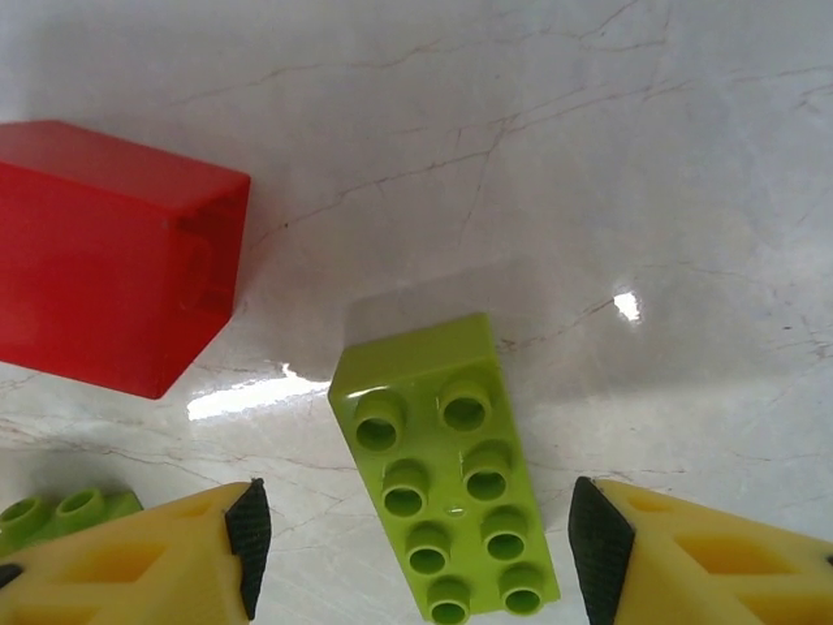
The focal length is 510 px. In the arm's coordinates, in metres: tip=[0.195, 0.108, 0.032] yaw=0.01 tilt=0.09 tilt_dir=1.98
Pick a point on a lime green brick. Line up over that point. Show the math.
Lime green brick: pixel (443, 482)
Going straight down, the gripper lands at: (419, 490)
Error right in the image ≈ 0.004 m
Error up in the image ≈ 0.000 m
Image right, in the arm's axes = (cos(yaw), sin(yaw)) = (cos(0.01), sin(0.01)) = (1.000, 0.010)
Image up, in the arm's axes = (-sin(yaw), cos(yaw)) = (-0.010, 1.000)
Move = error right * image right + error up * image up = 0.004 * (1.000, 0.010) + 0.000 * (-0.010, 1.000) = (0.004, 0.000) m
New position = tip + move = (0.195, 0.108) + (0.004, 0.000) = (0.199, 0.108) m
Distance to move = sqrt(0.004^2 + 0.000^2) = 0.004 m
Lined up before moving (within 0.02 m)? 0.004 < 0.02, so yes
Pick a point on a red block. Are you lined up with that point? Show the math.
Red block: pixel (111, 254)
Going straight down, the gripper lands at: (419, 490)
Error right in the image ≈ -0.042 m
Error up in the image ≈ 0.049 m
Image right, in the arm's axes = (cos(yaw), sin(yaw)) = (cos(0.01), sin(0.01)) = (1.000, 0.010)
Image up, in the arm's axes = (-sin(yaw), cos(yaw)) = (-0.010, 1.000)
Move = error right * image right + error up * image up = -0.042 * (1.000, 0.010) + 0.049 * (-0.010, 1.000) = (-0.042, 0.049) m
New position = tip + move = (0.195, 0.108) + (-0.042, 0.049) = (0.153, 0.157) m
Distance to move = sqrt((-0.042)^2 + 0.049^2) = 0.065 m
Lined up (within 0.02 m)? 0.065 >= 0.02, so no
